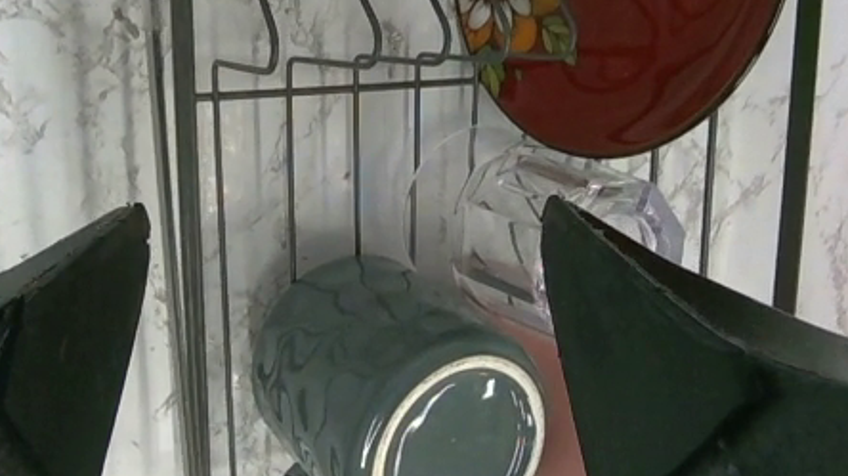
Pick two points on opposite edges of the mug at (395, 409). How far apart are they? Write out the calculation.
Real span ≈ 10.5 cm
Opposite edges: (268, 422), (542, 395)
Span in the image = √((542 − 268)² + (422 − 395)²) = 275 px
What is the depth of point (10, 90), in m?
0.281
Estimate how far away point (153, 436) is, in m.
0.323
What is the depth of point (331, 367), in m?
0.261
